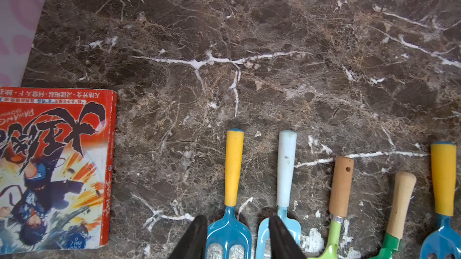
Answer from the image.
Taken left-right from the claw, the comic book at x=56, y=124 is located 252 mm left.
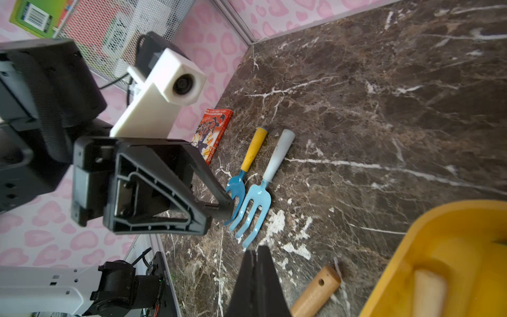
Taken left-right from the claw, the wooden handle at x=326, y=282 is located 83 mm right.
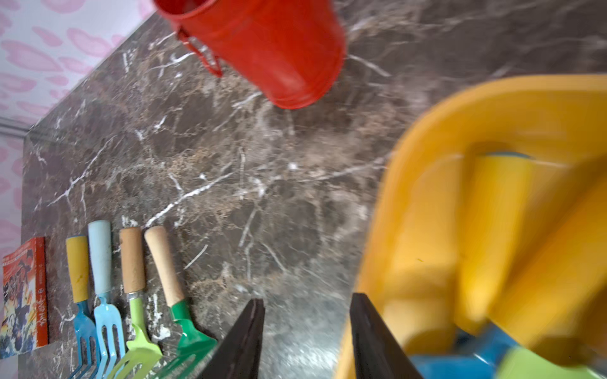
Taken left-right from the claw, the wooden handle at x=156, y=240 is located 179 mm left.
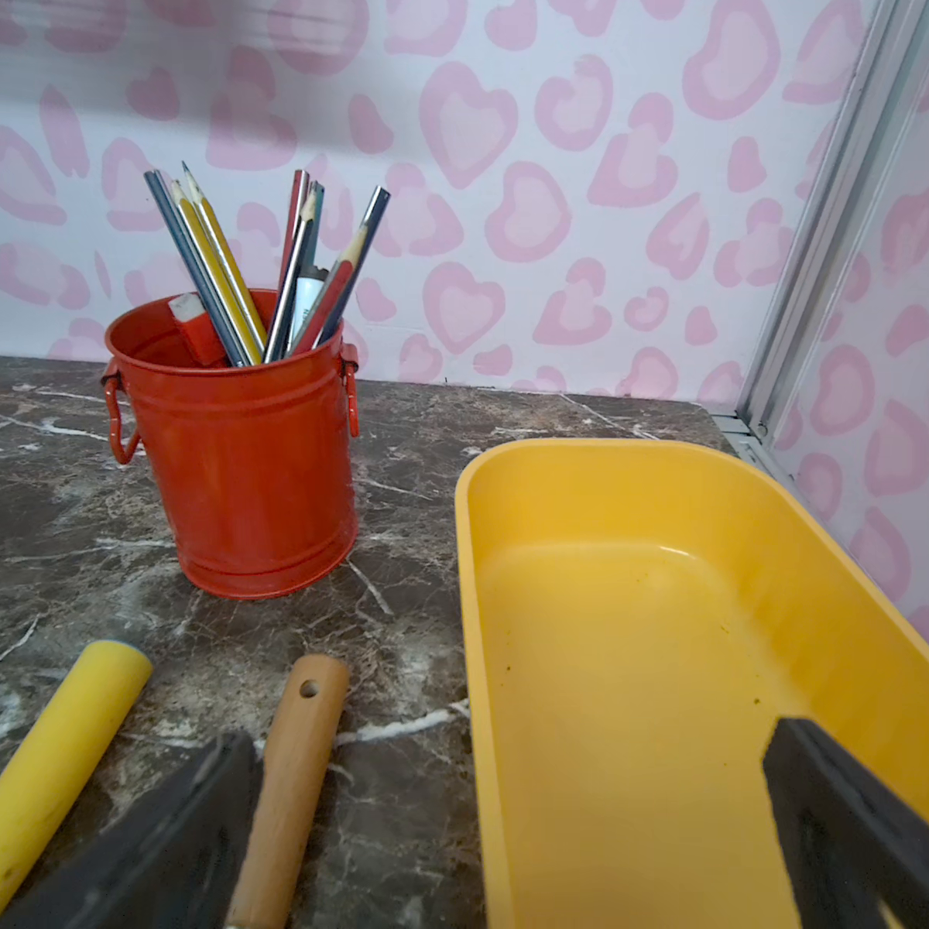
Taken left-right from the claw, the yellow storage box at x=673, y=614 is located 85 mm right.
